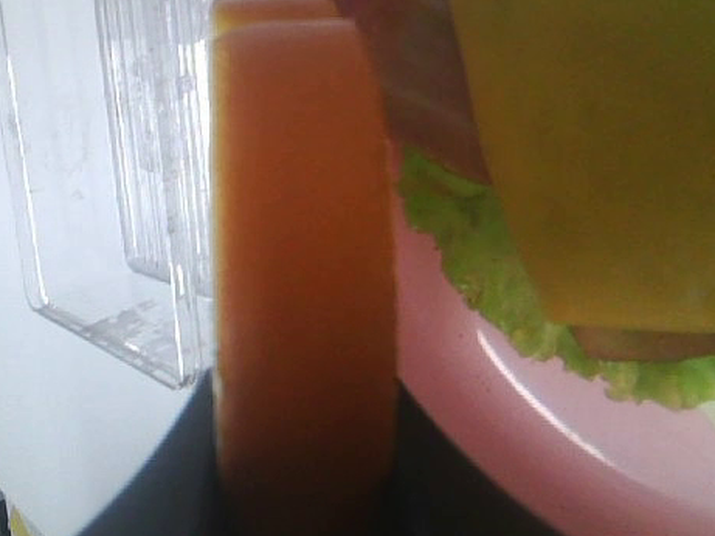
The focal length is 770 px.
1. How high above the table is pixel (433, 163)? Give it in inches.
Its height is 1.0 inches.
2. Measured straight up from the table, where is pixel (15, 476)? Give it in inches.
Its height is 0.0 inches.
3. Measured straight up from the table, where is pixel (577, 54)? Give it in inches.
It's 1.3 inches up.
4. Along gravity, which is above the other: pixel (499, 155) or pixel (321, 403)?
Pixel (321, 403) is higher.
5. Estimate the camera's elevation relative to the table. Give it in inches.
The camera is at 7.0 inches.
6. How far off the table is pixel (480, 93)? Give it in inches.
Its height is 1.3 inches.
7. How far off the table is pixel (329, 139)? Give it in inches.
It's 4.9 inches up.
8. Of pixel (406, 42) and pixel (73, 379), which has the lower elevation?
Pixel (73, 379) is lower.
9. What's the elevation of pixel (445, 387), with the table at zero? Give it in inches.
Its height is 0.7 inches.
